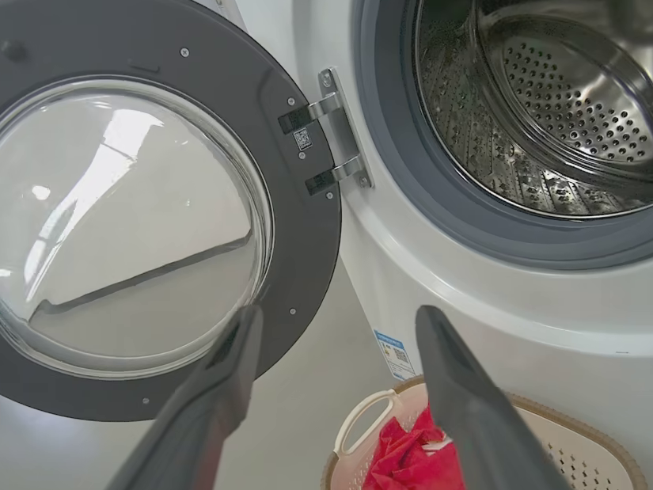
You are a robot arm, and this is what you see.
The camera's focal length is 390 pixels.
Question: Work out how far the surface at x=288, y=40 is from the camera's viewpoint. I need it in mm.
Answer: about 400 millimetres

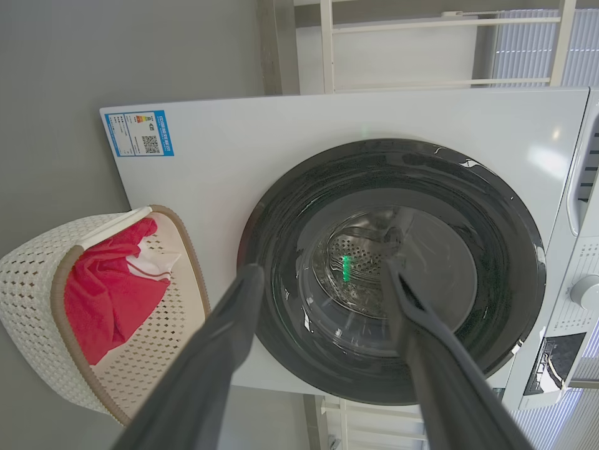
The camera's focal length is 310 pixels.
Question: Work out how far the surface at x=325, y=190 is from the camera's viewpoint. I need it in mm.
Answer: about 418 millimetres

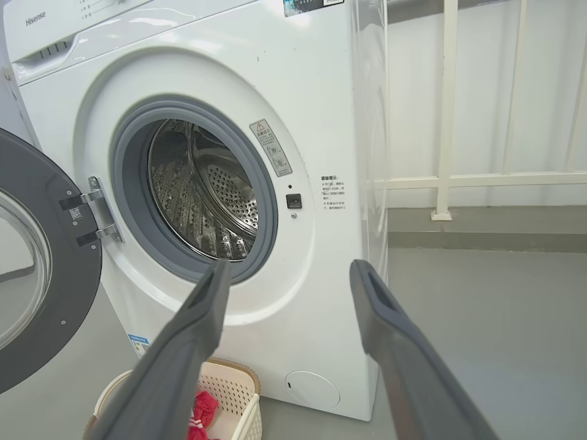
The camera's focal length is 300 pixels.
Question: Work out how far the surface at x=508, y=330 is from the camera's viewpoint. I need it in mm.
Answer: about 712 millimetres

